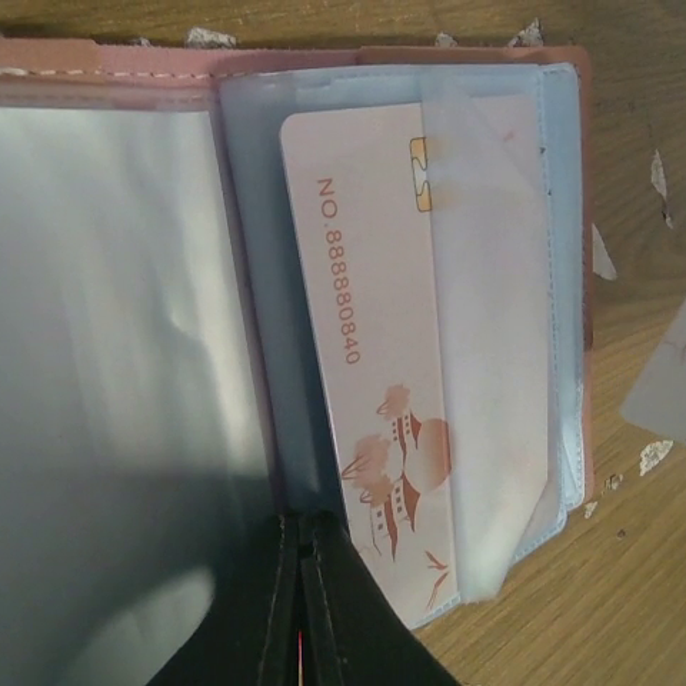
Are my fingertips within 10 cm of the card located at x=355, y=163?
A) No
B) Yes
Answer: B
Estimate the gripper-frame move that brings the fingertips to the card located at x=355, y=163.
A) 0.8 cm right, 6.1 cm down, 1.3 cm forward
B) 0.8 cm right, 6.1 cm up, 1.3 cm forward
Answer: B
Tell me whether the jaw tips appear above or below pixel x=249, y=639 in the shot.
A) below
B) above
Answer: B
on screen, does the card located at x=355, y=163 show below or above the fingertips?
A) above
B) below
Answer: A
